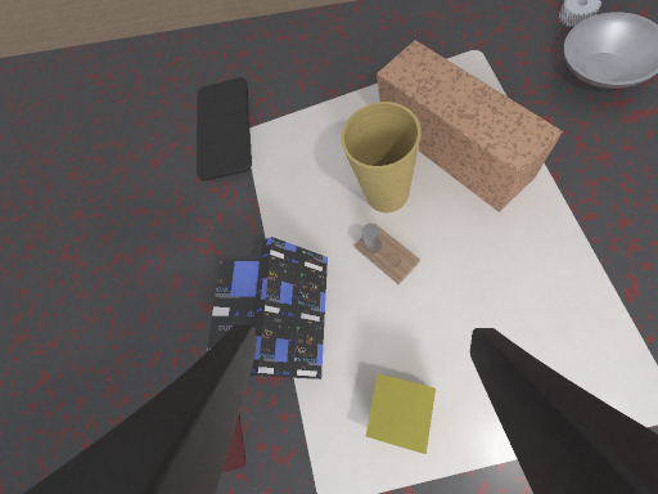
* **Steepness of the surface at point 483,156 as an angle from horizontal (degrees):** 89
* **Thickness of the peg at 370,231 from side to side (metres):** 0.017
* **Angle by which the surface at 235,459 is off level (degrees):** 0
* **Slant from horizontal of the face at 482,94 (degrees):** 0
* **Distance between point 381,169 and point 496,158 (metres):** 0.109
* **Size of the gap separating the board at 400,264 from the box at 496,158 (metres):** 0.099
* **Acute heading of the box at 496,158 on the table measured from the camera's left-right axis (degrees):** 48
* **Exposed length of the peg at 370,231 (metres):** 0.043
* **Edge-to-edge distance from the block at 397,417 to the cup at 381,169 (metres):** 0.171
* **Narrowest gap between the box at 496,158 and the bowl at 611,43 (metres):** 0.112
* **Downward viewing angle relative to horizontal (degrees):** 67
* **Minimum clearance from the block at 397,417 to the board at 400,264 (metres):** 0.094
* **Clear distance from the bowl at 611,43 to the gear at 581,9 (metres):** 0.018
